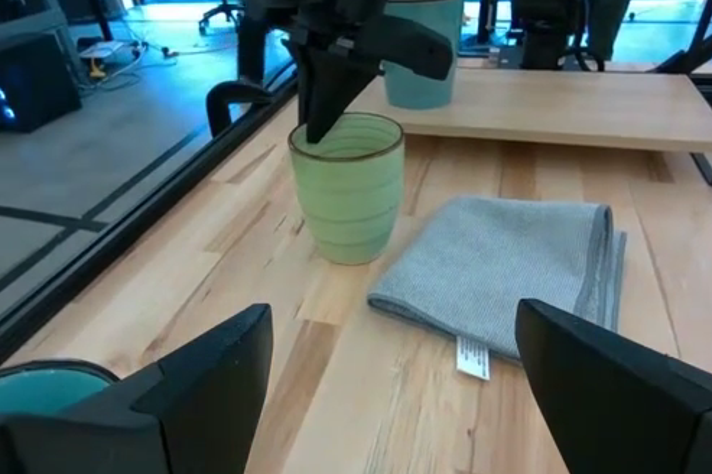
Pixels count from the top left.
Q: Which one, the light green mug at 347,190 or the teal-blue mug at 5,386, is not the leftmost of the two?
A: the light green mug
Q: To drag a cursor across this photo from the light green mug at 347,190 to the teal-blue mug at 5,386, which way would you move the mouse, left or right?
A: left
